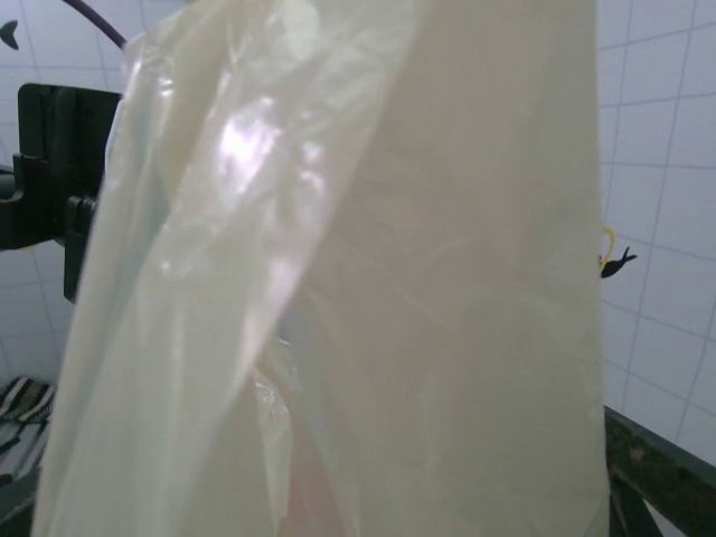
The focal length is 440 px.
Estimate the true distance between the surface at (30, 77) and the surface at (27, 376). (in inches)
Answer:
approx. 18.5 inches
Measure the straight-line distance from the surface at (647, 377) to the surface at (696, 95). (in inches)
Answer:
approx. 13.1 inches
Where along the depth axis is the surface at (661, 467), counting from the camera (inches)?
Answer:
approx. 2.7 inches
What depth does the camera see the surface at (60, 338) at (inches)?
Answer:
approx. 28.4 inches
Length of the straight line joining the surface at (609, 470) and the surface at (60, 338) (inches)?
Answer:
approx. 33.3 inches
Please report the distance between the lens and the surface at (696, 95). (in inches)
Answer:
approx. 18.1 inches
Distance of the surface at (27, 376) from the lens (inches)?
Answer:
approx. 28.2 inches
